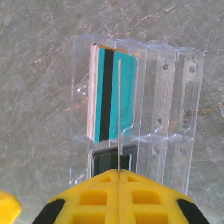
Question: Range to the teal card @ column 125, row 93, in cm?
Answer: 18.7 centimeters

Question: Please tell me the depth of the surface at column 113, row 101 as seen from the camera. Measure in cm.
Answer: 17.5 centimeters

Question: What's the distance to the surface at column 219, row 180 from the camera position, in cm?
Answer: 20.0 centimeters

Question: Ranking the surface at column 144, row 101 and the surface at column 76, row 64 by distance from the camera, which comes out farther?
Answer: the surface at column 76, row 64

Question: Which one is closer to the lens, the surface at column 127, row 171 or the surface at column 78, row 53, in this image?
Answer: the surface at column 127, row 171

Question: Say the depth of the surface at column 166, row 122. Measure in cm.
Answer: 22.9 centimeters

